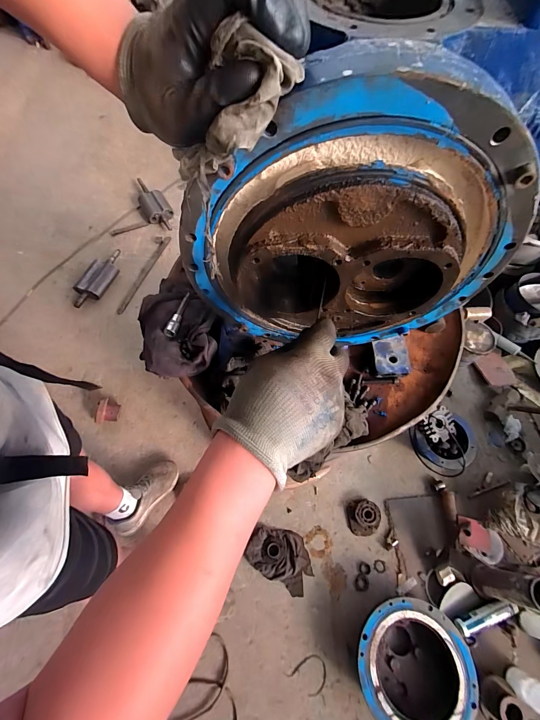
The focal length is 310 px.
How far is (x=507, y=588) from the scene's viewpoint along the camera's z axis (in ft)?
3.53

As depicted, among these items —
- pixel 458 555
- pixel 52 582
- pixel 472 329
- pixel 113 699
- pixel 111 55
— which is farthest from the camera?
pixel 472 329

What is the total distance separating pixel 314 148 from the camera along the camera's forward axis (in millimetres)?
258

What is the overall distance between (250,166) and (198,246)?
0.340ft

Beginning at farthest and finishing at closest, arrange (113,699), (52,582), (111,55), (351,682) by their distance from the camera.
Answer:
(351,682) > (52,582) > (111,55) > (113,699)

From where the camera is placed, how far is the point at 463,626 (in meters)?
1.16

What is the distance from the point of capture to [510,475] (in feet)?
4.72

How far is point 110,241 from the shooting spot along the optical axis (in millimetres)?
1930

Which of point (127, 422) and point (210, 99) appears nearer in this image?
point (210, 99)

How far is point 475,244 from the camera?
1.088 ft

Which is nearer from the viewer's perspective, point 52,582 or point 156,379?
point 52,582

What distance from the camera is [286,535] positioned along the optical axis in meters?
1.28

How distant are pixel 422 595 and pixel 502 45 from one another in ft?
5.19

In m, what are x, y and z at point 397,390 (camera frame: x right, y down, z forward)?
(0.226, 0.054, 0.553)

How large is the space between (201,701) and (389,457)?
113.4 centimetres

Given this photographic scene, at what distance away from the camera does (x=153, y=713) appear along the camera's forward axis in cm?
20.4

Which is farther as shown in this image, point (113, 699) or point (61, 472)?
point (61, 472)

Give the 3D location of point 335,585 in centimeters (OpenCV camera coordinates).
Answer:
(26.1, 89.7, 124.4)

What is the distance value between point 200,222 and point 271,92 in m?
0.13

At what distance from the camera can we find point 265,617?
3.942 ft

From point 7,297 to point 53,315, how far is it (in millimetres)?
301

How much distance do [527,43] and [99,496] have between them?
1.27 meters

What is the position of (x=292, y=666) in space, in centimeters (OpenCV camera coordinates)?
(8.5, 114.1, 116.2)
